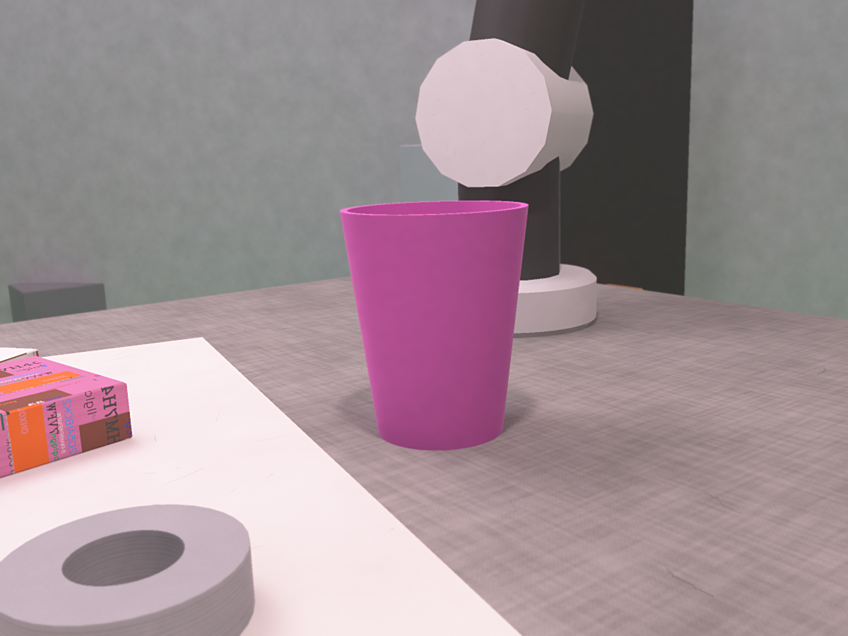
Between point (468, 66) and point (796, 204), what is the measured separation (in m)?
2.217

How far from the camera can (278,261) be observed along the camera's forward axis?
2875 millimetres

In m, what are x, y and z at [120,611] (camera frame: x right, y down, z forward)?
(-0.073, 0.071, 0.200)

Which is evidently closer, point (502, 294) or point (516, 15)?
point (502, 294)

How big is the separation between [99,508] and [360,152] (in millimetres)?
2503

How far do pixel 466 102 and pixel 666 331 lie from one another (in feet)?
0.666

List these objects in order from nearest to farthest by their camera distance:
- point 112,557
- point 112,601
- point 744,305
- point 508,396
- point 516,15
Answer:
point 112,601 < point 112,557 < point 508,396 < point 516,15 < point 744,305

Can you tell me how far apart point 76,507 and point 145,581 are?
10.9cm

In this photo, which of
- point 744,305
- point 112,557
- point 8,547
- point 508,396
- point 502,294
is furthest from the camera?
point 744,305

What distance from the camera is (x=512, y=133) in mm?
531

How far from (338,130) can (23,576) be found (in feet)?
8.568

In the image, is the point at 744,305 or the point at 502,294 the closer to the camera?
the point at 502,294

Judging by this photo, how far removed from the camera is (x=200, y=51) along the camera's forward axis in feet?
9.130

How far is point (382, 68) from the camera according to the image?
2657mm

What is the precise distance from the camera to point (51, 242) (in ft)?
10.046

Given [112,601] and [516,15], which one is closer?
[112,601]

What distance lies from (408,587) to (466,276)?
0.432 feet

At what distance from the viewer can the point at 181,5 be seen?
276.5 centimetres

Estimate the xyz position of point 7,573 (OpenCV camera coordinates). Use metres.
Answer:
(-0.111, 0.068, 0.220)

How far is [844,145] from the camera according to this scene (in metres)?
2.401

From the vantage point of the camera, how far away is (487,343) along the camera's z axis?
0.345m

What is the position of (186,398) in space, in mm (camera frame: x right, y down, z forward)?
(-126, 43, 440)

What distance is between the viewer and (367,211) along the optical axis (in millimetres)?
382
